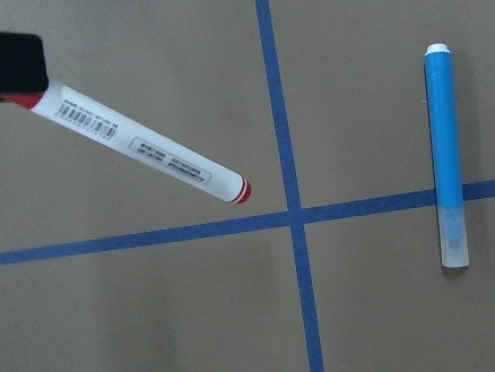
Find the depth of the red pen located at 145,147. Roughly is fine.
23 cm
how far between the blue pen located at 445,141 and the red pen located at 145,147
Roughly is fine.
17 cm
Along whichever side is longest, how long is the blue pen located at 445,141? Roughly is fine.
13 cm
